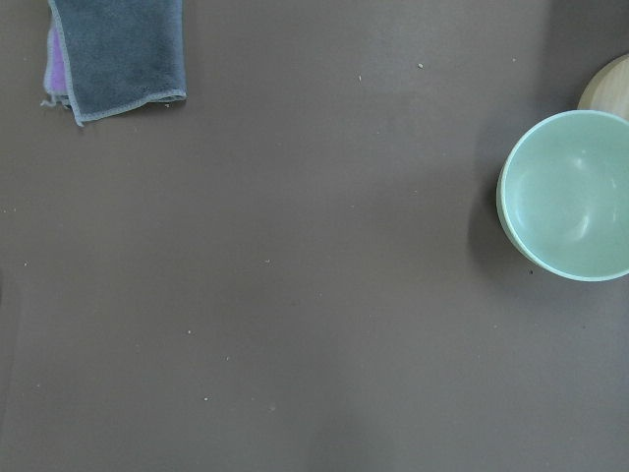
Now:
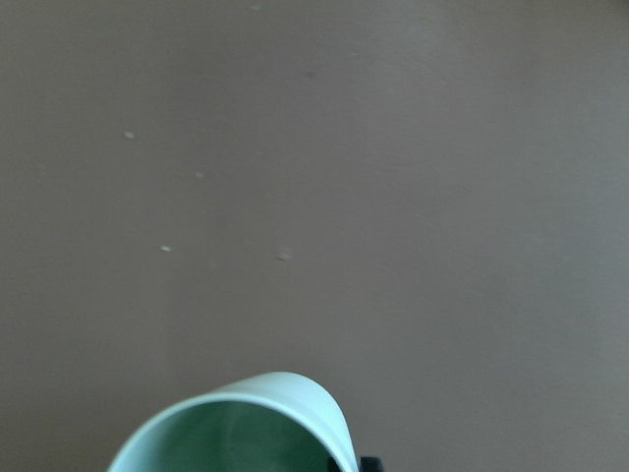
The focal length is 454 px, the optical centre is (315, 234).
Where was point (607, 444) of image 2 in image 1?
out of view
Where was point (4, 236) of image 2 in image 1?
out of view
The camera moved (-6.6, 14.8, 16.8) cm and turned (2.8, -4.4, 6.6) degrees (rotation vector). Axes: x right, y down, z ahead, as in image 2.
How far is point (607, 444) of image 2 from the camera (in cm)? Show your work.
In image 1: out of view, so can't triangulate
Depth ≈ 21.3 cm
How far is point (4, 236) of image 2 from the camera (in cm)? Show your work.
In image 1: out of view, so can't triangulate
Depth ≈ 26.0 cm
